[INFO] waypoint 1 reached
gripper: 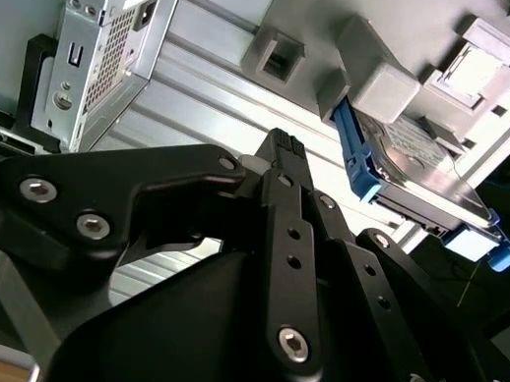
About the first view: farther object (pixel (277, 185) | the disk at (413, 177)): The disk at (413, 177)
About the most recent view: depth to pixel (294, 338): 6.7 cm
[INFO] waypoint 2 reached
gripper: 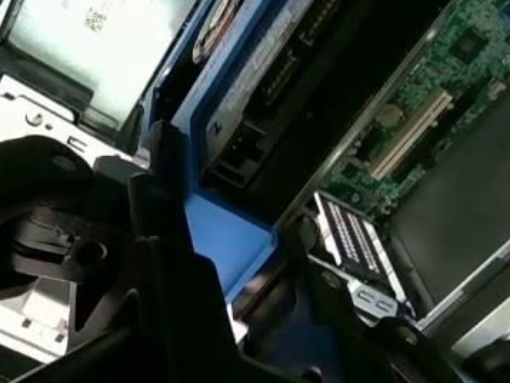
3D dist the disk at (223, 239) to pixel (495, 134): 36.6 cm
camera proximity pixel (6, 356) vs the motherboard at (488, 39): The motherboard at (488, 39)
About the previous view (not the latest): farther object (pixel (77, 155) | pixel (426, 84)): Pixel (426, 84)
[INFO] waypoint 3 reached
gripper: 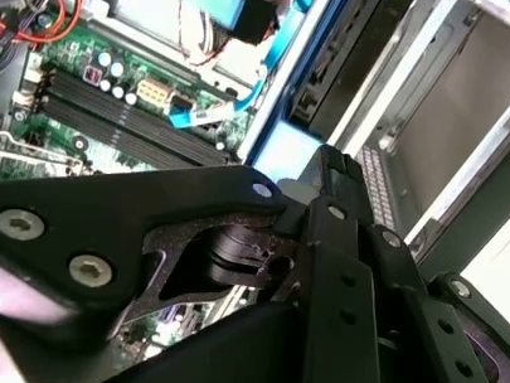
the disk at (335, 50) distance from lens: 18.4 cm
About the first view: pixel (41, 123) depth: 20.1 cm
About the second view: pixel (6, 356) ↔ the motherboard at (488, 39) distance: 158.3 cm
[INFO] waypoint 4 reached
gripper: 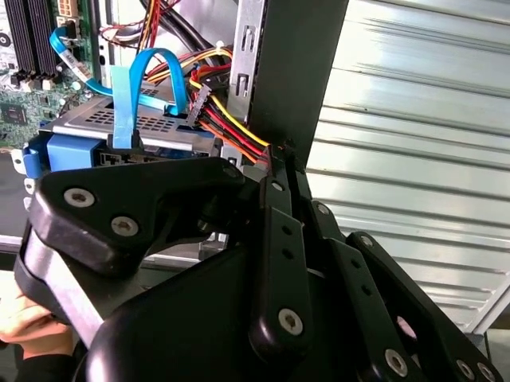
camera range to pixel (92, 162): 19.8 cm
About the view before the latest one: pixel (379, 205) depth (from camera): 27.2 cm
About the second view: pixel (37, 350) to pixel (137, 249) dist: 57.4 cm
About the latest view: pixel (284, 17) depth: 14.2 cm
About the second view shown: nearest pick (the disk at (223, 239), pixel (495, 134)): The disk at (223, 239)
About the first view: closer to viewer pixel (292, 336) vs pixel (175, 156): Pixel (292, 336)
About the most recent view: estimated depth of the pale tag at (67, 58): 25.1 cm
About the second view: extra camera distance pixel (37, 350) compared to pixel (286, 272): 46.4 cm
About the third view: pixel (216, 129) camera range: 35.0 cm
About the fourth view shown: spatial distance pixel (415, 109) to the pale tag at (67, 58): 33.5 cm
